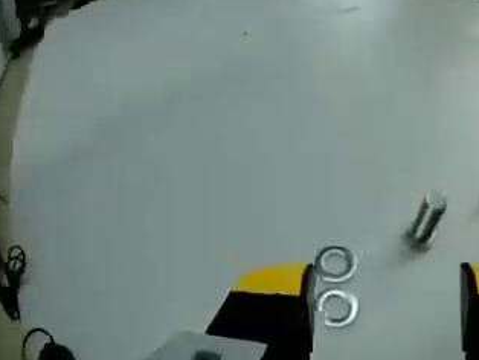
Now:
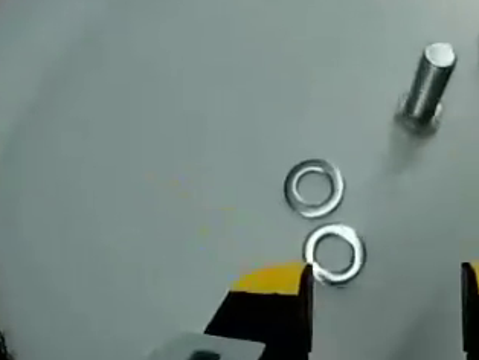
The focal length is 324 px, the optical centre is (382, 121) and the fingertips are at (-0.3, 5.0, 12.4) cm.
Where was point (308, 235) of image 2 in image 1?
[322, 292]
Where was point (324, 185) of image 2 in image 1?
[342, 263]
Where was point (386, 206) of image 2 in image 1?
[384, 288]
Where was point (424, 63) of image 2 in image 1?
[425, 203]
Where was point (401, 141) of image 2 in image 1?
[403, 251]
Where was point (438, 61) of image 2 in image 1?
[434, 204]
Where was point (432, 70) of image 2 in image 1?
[429, 210]
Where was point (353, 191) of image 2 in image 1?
[361, 272]
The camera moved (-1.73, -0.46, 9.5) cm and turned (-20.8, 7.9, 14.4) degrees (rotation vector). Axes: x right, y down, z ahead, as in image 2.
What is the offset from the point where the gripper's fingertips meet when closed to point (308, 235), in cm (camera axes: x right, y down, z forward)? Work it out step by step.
Match in image 1: (322, 292)
Lens distortion: too large to triangulate
Depth by eye ≈ 17.7 cm
Right of the camera ≈ -4.3 cm
Down from the camera ≈ 6.6 cm
From the fingertips = (right, down, depth) - fingertips = (-4.3, 6.6, 17.7) - (-0.3, 5.0, 12.4) = (-4.0, 1.6, 5.3) cm
Between the fingers? no
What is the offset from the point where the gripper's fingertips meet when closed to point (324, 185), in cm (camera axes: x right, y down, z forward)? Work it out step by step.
Match in image 1: (342, 263)
Lens distortion: too large to triangulate
Depth by eye ≈ 19.4 cm
Right of the camera = (x - centre x) · depth / focal length = (324 - 382) · 19.4 / 324 = -3.5 cm
Down from the camera = (y - centre y) · depth / focal length = (185 - 121) · 19.4 / 324 = 3.8 cm
From the fingertips = (right, down, depth) - fingertips = (-3.5, 3.8, 19.4) - (-0.3, 5.0, 12.4) = (-3.2, -1.2, 7.0) cm
Between the fingers? no
